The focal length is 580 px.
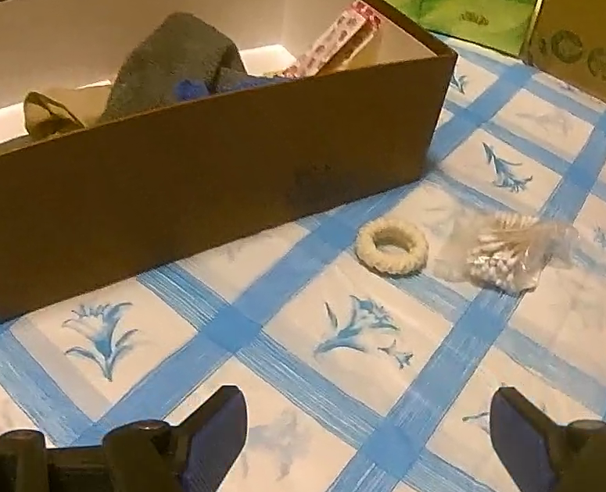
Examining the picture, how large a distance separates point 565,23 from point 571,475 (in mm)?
640

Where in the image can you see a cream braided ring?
(392, 244)

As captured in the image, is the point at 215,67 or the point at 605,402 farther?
the point at 215,67

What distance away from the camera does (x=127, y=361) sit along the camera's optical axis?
0.322 m

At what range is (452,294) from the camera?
38.1 centimetres

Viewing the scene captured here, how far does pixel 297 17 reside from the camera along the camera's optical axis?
21.53 inches

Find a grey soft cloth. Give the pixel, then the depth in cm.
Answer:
[168,60], 40.6 cm

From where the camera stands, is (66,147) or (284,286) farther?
(284,286)

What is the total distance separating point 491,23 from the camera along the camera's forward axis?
63.2cm

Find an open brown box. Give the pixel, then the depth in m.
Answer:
[183,181], 0.334 m

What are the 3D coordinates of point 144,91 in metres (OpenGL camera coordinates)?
(-0.121, 0.115, -0.418)

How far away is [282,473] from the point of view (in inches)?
11.28

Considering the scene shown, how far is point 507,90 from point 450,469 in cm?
42.8

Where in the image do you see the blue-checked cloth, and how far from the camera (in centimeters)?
(307, 352), 34.0 centimeters

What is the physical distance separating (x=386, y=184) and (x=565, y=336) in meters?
0.175

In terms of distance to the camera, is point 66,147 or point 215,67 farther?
point 215,67

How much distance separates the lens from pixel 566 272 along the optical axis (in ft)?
1.324

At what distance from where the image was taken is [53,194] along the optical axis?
290 mm

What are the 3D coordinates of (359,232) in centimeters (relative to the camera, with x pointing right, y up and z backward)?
(4.0, 1.0, -41.3)

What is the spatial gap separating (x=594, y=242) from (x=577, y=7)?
0.307 meters

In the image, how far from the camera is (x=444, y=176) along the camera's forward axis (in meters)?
0.465
